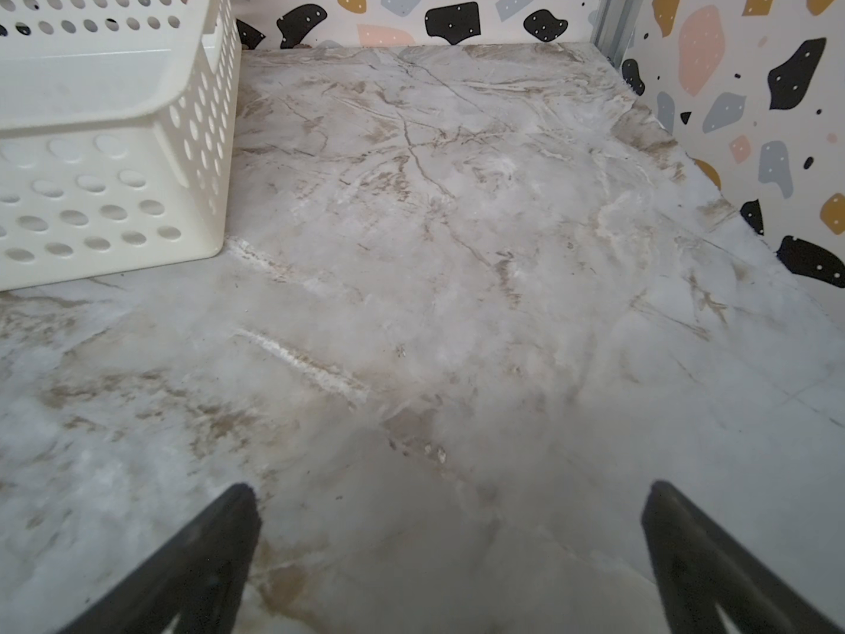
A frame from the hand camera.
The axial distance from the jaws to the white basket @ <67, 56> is 282 mm.
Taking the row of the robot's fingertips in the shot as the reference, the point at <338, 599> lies below it.
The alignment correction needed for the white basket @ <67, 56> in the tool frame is 301 mm left and 93 mm up.
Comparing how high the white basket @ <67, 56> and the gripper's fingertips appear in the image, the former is higher.
